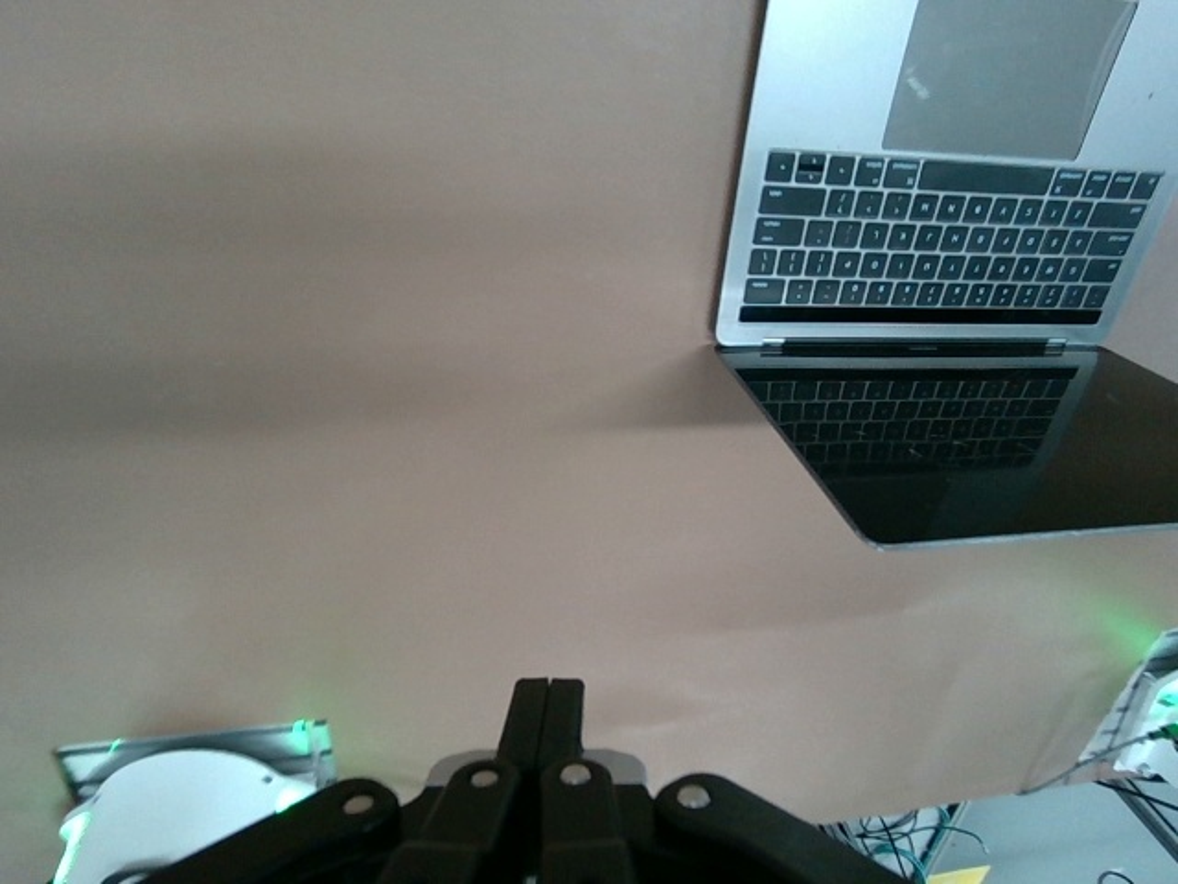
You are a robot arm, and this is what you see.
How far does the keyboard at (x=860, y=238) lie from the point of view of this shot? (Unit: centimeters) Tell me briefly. The keyboard at (x=860, y=238) is at a depth of 44.1 cm.
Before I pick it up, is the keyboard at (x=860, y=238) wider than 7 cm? Yes.
